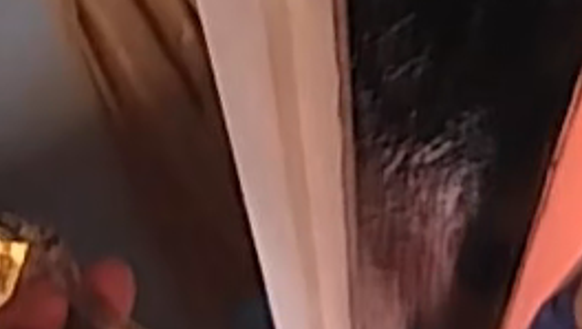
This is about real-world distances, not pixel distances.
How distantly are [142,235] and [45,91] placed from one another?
23.9 centimetres

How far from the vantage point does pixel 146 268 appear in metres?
1.793

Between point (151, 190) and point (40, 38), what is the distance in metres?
0.261

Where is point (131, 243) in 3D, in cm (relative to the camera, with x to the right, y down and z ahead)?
(-22.0, 10.9, 176.9)

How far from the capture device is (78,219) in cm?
177.7

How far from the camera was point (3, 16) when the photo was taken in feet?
5.952

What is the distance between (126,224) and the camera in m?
1.776

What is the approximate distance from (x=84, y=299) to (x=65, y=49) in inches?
57.62

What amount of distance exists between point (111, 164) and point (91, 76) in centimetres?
12.9

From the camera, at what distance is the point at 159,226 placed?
179.7cm

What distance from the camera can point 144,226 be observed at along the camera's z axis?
1790 millimetres

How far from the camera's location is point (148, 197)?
180.1 centimetres

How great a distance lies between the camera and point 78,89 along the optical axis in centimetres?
178.4

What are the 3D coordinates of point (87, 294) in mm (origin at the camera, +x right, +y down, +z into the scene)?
(-58, 37, 365)

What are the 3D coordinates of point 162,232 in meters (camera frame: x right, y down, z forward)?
(-0.180, 0.095, 1.797)

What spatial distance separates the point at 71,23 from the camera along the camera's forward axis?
1.821 meters
